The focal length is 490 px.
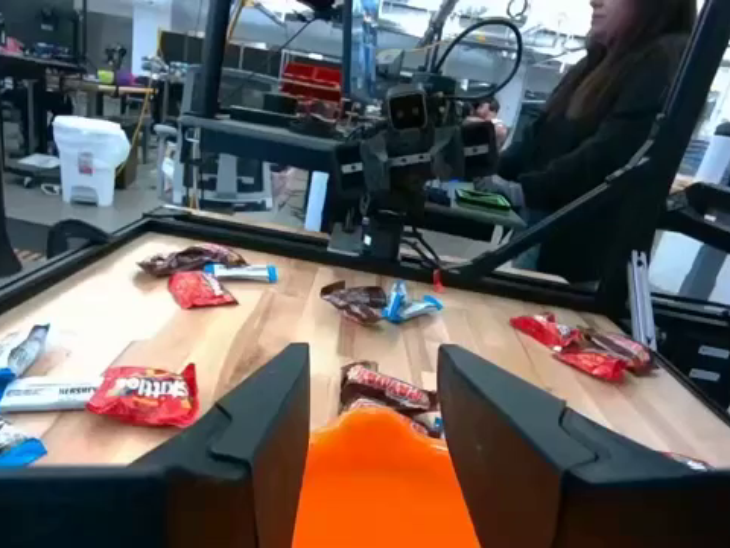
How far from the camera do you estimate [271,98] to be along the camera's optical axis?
4.664ft

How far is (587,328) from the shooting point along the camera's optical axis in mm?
711

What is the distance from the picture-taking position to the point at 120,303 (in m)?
0.51

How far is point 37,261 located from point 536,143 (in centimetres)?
255.0

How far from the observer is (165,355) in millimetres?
430

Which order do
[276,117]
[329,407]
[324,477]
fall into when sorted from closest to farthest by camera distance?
1. [324,477]
2. [329,407]
3. [276,117]

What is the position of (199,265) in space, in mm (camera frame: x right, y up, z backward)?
(-216, 11, -631)

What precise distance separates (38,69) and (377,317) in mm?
4273

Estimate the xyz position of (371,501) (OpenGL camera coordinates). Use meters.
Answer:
(0.002, -0.078, -0.168)

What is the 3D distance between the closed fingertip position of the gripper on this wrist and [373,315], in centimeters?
45.7

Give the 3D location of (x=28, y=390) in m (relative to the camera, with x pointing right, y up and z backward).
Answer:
(-0.242, -0.083, -0.333)

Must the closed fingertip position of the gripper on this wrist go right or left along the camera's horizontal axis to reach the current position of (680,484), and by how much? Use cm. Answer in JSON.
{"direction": "right", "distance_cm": 2.5}

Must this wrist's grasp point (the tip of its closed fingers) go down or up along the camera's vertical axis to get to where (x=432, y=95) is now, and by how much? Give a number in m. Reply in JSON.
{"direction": "up", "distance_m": 0.232}

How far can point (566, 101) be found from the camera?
1319 millimetres

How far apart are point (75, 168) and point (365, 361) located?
12.503ft

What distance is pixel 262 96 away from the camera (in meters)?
1.41

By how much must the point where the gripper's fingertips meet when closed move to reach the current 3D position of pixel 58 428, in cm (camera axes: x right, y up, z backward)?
(-21.1, -8.5, -20.9)

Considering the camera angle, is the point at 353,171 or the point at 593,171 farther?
the point at 593,171

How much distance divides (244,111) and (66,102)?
151.46 inches

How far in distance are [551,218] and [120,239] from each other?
2.020ft

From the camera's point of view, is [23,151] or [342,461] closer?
[342,461]

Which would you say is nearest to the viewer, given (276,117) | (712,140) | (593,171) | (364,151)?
(364,151)

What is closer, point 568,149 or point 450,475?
point 450,475

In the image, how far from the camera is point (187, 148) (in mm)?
1128

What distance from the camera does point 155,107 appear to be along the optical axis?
4.43 metres

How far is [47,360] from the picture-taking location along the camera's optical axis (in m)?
0.39

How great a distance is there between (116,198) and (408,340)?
12.885ft
